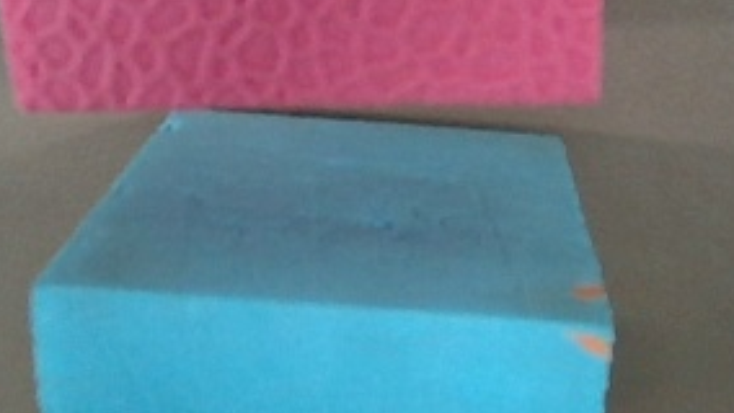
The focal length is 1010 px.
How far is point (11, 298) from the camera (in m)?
0.177
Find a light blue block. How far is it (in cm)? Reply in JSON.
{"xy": [326, 331], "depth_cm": 10.3}
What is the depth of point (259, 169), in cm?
13.4
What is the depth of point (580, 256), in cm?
11.7
